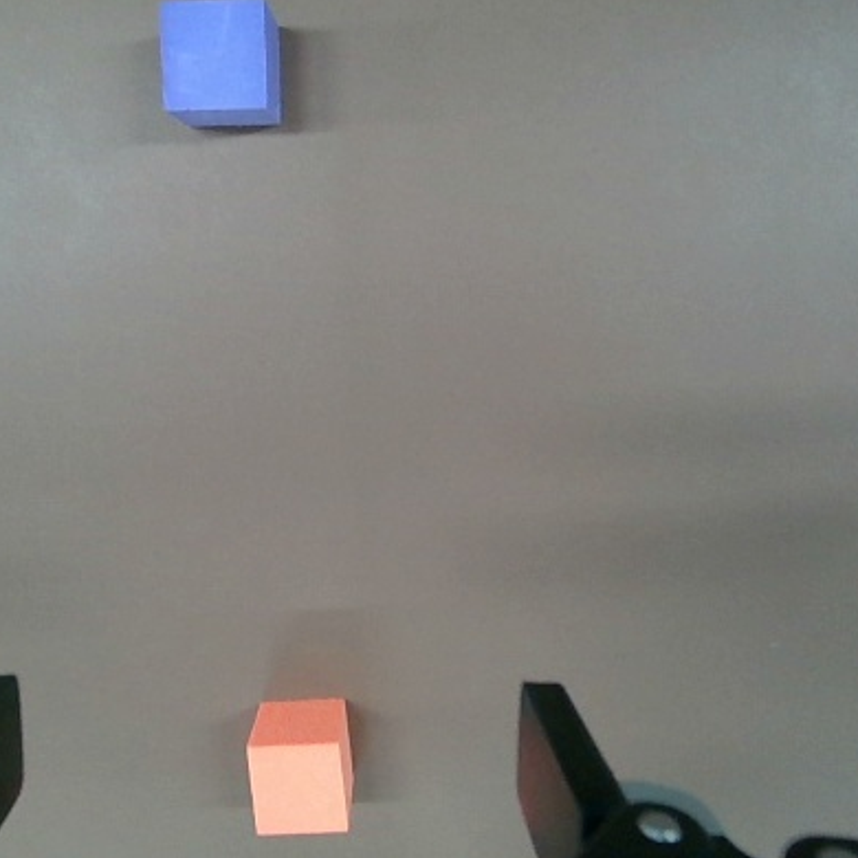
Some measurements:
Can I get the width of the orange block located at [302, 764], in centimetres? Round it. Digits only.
7
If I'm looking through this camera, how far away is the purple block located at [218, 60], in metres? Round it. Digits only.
0.48
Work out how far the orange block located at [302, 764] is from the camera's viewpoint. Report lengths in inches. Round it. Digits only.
21
